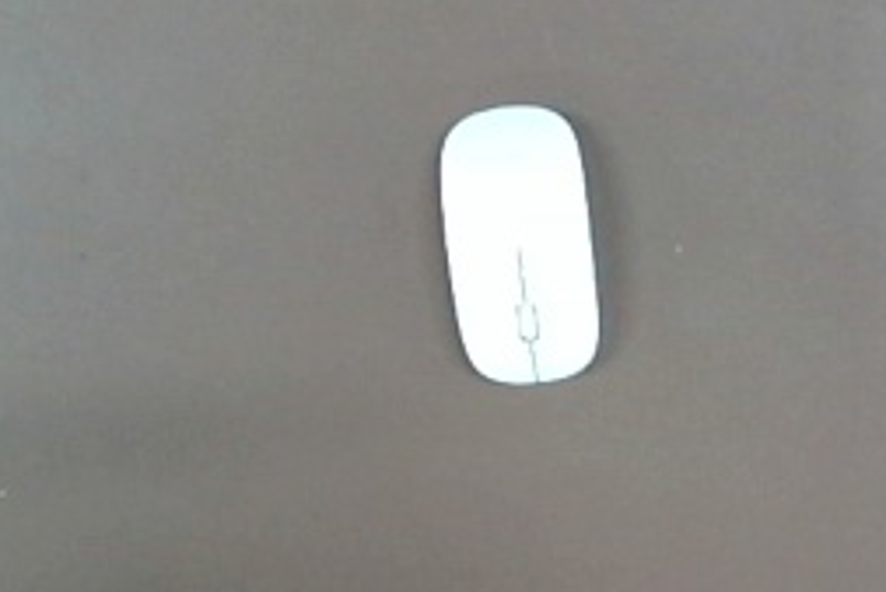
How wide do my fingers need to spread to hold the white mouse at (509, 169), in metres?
My estimate is 0.057m.
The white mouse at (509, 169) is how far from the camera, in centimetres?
About 54.5cm from the camera.
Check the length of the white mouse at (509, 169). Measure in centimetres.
close to 11.3cm
